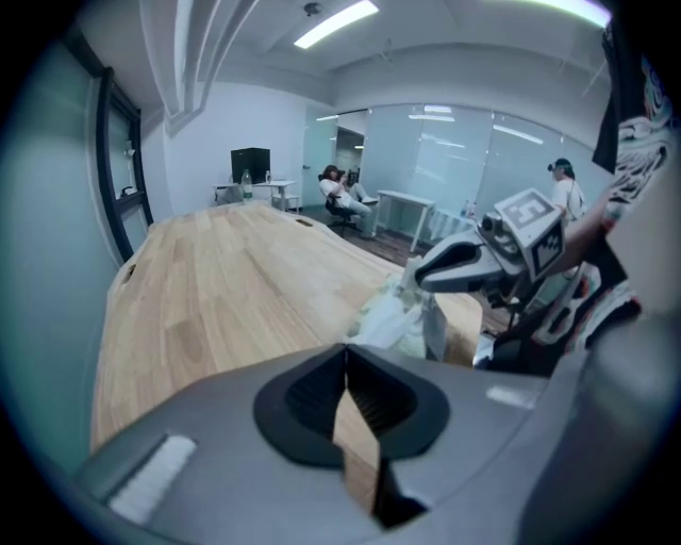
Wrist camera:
[request] I'd like the distance from the camera to the point at column 248, row 204. Tell me briefly.
[reply] The camera is 94 cm from the point at column 248, row 204.
[request] I need to know which of the point at column 202, row 192 and the point at column 208, row 240 is farther from the camera. Tell me briefly.
[reply] The point at column 202, row 192 is the farther one.
[request] What distance separates the point at column 363, row 164 from the camera? Tell me briefly.
[reply] The camera is 302 cm from the point at column 363, row 164.
[request] Estimate the true distance between the point at column 363, row 164 and the point at column 272, row 214. Tell me briefly.
[reply] The distance is about 305 cm.
[request] quick q: the point at column 289, row 164 under 100 cm from the cam?
[reply] No.
[request] In this picture, how far from the camera is the point at column 272, row 214? Tell me briefly.
[reply] About 77 cm from the camera.
